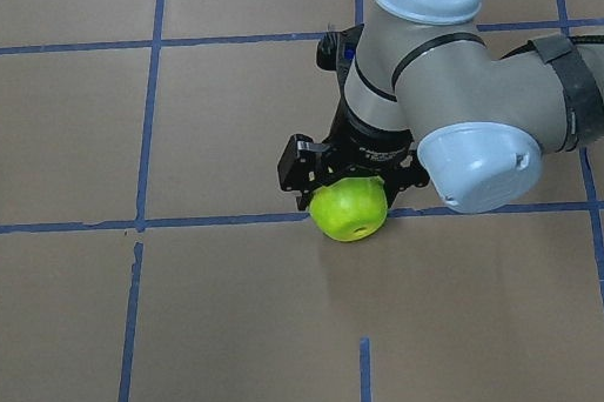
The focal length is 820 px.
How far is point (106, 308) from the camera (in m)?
0.86
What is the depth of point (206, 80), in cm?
96.9
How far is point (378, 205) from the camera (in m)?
0.82
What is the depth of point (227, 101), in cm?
95.3
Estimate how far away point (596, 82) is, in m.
0.56
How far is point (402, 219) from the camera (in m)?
0.88
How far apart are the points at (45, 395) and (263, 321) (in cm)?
23.0
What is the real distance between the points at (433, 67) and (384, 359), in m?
0.34
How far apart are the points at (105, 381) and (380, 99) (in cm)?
40.7
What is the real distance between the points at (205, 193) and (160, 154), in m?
0.08
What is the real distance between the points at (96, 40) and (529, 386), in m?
0.65
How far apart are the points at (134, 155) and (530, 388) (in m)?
0.50
